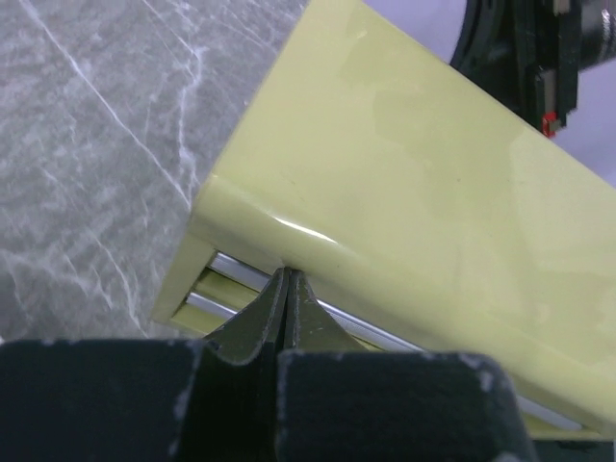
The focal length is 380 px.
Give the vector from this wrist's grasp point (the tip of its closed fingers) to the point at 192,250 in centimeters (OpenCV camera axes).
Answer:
(-4.0, -1.1, 0.4)

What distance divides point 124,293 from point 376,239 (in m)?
0.206

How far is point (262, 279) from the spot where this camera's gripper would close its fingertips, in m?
0.018

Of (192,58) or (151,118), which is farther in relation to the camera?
(192,58)

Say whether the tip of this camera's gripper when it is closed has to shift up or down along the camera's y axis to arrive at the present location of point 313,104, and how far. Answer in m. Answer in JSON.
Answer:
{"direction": "up", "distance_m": 0.071}

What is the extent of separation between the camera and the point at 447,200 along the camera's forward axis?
16.8cm

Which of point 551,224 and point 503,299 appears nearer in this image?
point 503,299

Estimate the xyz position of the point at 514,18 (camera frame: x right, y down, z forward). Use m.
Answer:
(0.111, -0.114, 0.198)

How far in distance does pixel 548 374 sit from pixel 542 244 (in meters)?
0.062

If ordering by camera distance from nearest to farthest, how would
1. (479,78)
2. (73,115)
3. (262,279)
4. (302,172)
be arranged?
(302,172) → (262,279) → (479,78) → (73,115)

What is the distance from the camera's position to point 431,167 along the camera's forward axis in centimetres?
17.2

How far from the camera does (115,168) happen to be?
30.6 cm

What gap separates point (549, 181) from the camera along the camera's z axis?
0.679 feet

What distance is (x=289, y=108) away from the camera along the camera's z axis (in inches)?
5.89

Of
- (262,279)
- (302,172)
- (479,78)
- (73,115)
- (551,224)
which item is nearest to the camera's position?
(302,172)

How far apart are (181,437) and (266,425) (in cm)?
3.2

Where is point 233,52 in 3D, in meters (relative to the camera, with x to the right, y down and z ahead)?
(-0.084, -0.207, 0.428)

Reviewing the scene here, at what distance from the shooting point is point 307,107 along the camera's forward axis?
0.504 feet

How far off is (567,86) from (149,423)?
0.871 ft

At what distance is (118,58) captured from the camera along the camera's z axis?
13.91 inches

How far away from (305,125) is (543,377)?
153 millimetres

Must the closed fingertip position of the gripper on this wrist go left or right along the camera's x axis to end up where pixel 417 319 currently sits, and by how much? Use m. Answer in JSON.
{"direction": "right", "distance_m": 0.050}

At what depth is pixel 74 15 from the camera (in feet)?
1.150

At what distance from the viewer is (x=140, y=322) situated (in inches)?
10.47

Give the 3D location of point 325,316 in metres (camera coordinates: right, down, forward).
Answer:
(0.005, 0.021, 0.095)

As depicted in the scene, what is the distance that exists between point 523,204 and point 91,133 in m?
0.319

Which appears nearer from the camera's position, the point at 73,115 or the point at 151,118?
the point at 73,115
